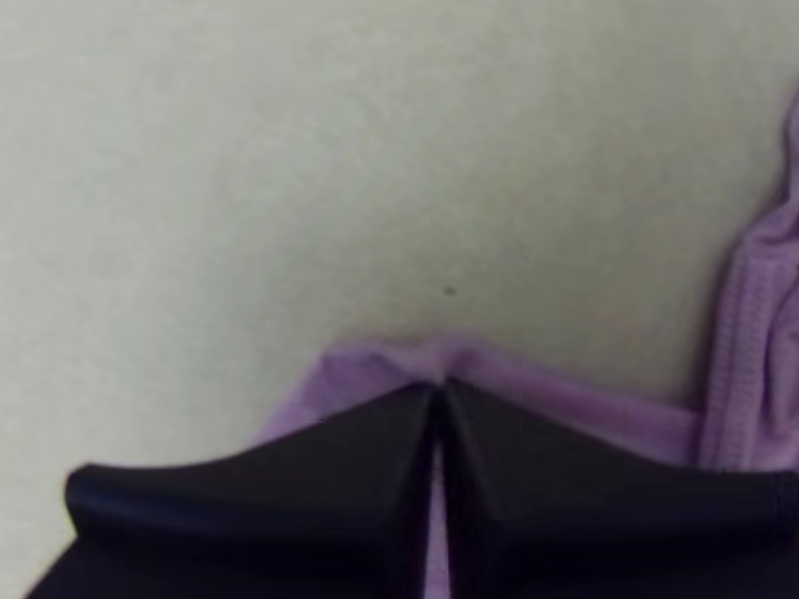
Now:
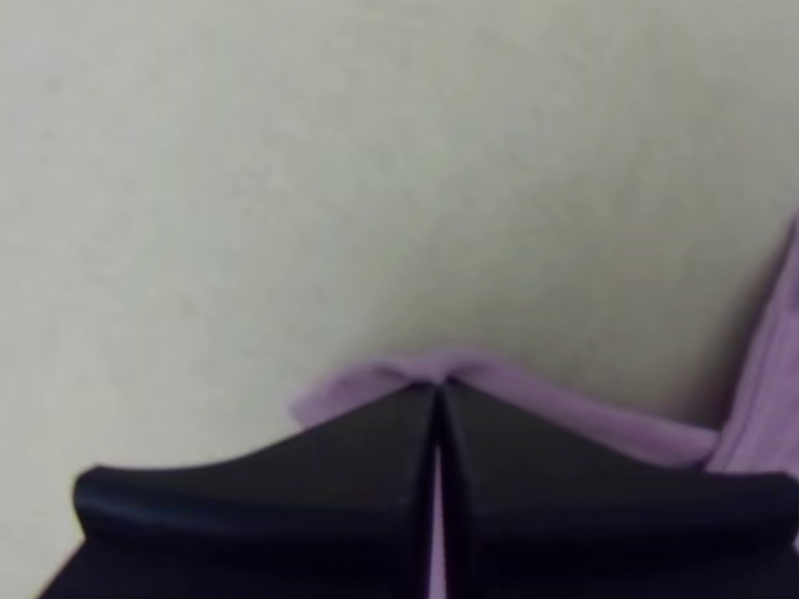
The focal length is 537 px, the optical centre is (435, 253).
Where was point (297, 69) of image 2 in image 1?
[81, 1]
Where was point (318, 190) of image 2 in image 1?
[96, 133]
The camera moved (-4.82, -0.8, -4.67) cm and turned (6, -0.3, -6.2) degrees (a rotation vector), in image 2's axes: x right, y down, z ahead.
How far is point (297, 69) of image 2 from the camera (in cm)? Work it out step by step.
Match in image 1: (81, 1)
Lens distortion: too large to triangulate
Depth ≈ 17.6 cm
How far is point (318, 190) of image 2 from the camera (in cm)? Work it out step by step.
Match in image 1: (96, 133)
Lens distortion: too large to triangulate
Depth ≈ 16.9 cm
